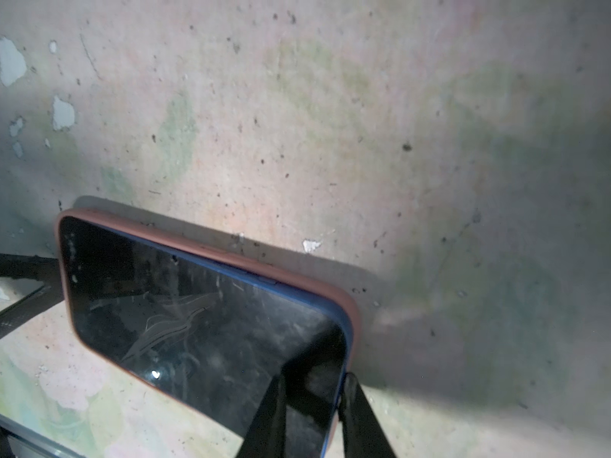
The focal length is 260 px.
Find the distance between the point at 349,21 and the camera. 3.1 inches
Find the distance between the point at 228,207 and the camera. 4.2 inches
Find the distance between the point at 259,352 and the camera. 4.0 inches
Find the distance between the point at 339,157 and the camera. 3.4 inches
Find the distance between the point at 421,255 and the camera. 3.4 inches
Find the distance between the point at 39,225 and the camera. 5.8 inches
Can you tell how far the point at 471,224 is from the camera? 3.1 inches
